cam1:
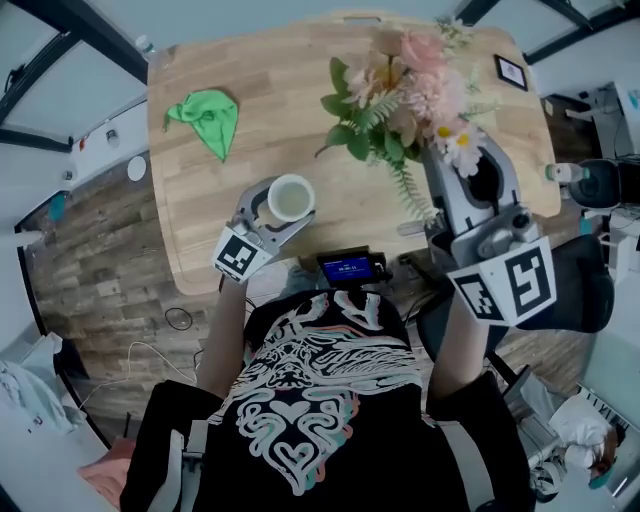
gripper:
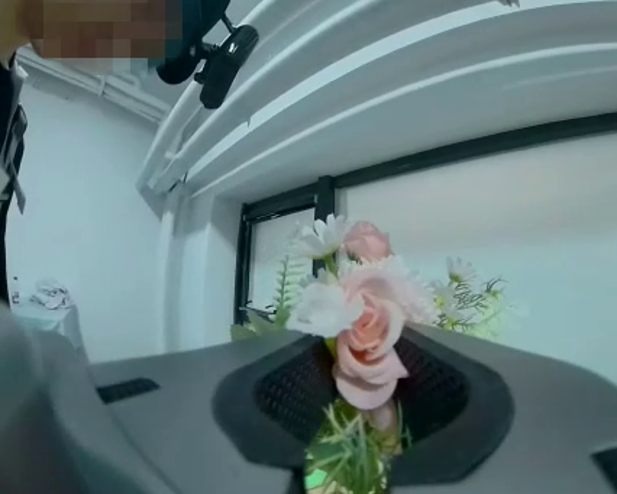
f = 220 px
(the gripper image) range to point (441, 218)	87.1 cm
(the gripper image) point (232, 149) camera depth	144.8 cm
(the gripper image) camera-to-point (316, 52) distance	63.3 cm
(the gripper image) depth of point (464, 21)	37.9 cm
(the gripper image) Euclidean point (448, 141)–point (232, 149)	136.1 cm
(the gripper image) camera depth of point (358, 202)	120.7 cm
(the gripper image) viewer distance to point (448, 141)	79.6 cm
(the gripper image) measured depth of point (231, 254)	184.3 cm
